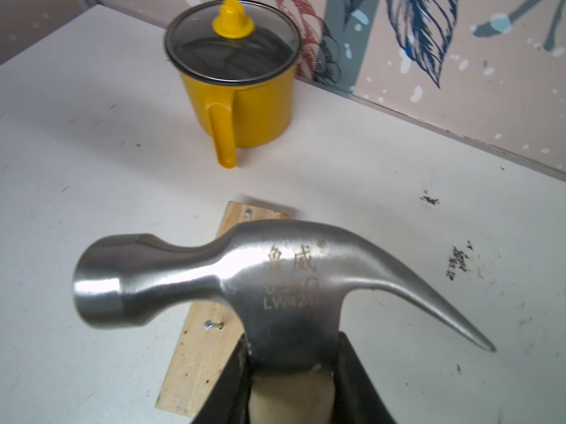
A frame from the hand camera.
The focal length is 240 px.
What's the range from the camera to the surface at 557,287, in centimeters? Somewhere near 31.1 cm.
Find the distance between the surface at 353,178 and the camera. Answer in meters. Roughly 0.374 m.
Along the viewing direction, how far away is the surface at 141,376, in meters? The surface at 141,376 sits about 0.261 m away.
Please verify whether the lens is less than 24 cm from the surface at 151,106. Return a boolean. false
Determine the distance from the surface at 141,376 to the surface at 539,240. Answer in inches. I get 21.8 in.
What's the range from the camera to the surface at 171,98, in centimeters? Estimated at 43.2 cm.
